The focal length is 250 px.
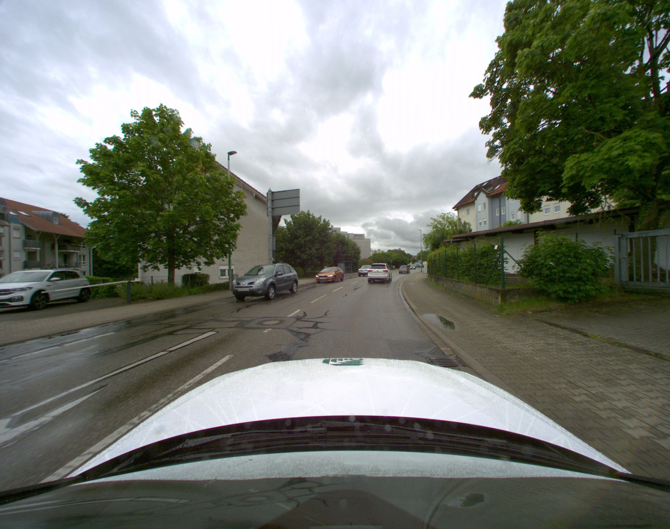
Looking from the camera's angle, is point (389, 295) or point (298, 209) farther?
point (298, 209)

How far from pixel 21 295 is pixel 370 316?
12.4 meters

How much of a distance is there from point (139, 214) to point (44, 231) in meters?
38.5

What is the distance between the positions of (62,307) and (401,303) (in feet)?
44.6

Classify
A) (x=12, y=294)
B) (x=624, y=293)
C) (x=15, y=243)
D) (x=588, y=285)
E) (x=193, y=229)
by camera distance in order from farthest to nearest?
1. (x=15, y=243)
2. (x=193, y=229)
3. (x=12, y=294)
4. (x=624, y=293)
5. (x=588, y=285)

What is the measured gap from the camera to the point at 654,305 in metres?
6.09

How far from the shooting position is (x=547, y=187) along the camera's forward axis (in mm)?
8296

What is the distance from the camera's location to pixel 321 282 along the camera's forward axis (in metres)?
23.1

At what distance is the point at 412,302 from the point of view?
9.80 metres

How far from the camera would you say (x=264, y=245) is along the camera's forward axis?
2665cm

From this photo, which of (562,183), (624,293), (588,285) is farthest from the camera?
(624,293)

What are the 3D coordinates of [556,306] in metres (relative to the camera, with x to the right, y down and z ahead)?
(5.87, 1.17, 6.80)

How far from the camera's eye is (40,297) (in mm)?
9585

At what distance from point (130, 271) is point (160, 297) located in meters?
50.6

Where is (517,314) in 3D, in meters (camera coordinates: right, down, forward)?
(4.68, 1.35, 6.60)

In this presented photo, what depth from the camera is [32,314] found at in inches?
331

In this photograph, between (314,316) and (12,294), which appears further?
(12,294)

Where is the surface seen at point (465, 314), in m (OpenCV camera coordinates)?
(3.63, 1.48, 7.25)

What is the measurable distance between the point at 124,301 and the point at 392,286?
15.0m

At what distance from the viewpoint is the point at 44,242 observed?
37738 mm

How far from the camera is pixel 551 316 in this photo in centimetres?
637

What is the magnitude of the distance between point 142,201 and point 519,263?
52.6 ft

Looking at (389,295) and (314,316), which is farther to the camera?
(389,295)
